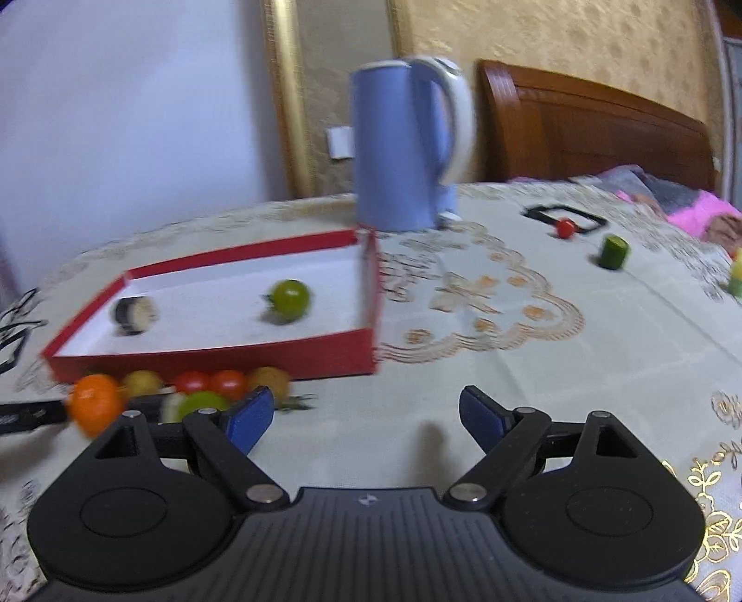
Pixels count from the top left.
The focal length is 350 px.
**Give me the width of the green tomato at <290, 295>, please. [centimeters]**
3.4cm.

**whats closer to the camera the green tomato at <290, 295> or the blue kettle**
The green tomato.

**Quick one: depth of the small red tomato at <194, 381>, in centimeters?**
19.8cm.

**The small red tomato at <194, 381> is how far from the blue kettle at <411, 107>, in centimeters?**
38.2cm.

